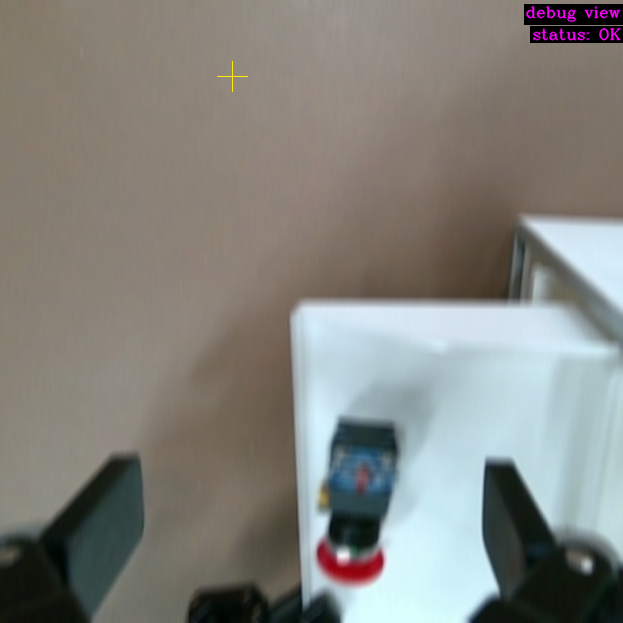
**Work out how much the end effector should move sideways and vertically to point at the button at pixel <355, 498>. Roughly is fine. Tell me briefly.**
1 cm right and 7 cm down should do it.

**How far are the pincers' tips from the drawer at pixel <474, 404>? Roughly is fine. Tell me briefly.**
Looks like 14 cm.

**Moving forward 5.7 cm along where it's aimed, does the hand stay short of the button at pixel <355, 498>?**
yes

